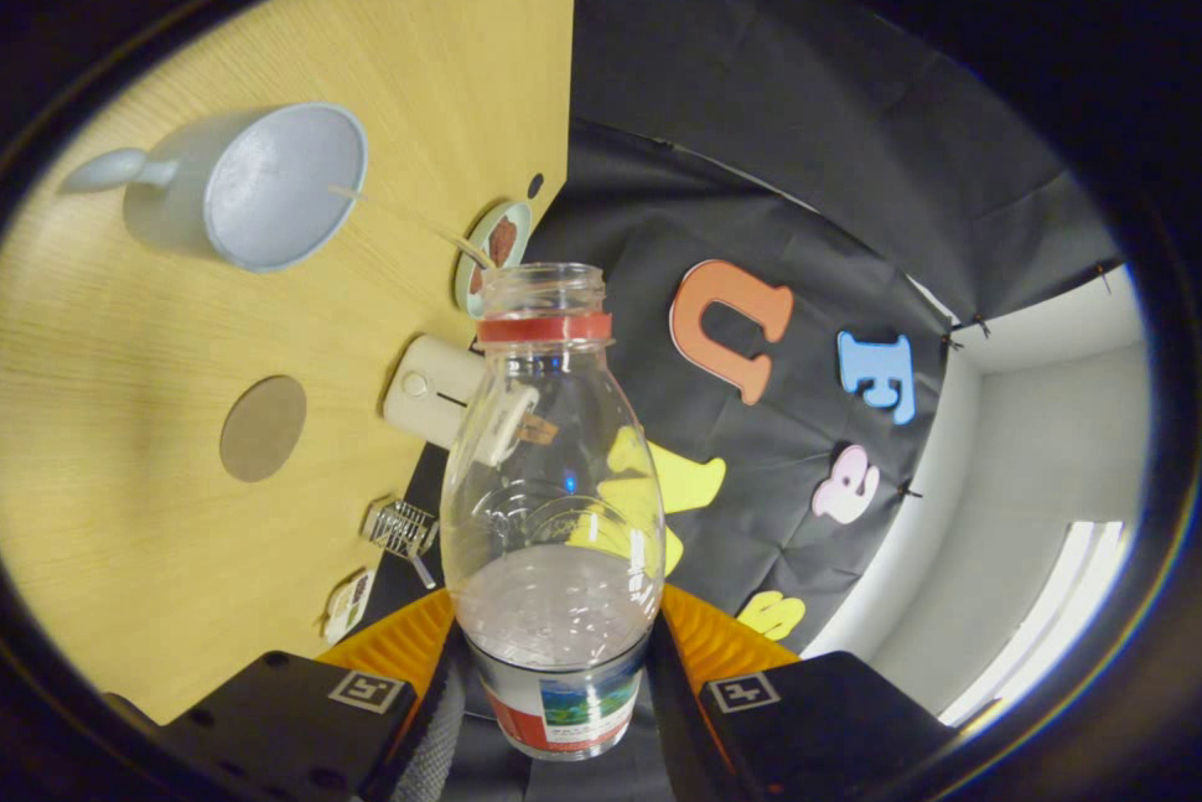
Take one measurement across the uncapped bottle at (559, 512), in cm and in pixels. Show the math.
Actual size ≈ 5.6 cm
Edge pixels: (440, 524), (659, 502)
Size in the image = √((659 − 440)² + (524 − 502)²) = 220 px
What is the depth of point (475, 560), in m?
0.095
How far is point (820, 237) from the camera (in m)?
0.844
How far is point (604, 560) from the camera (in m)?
0.090
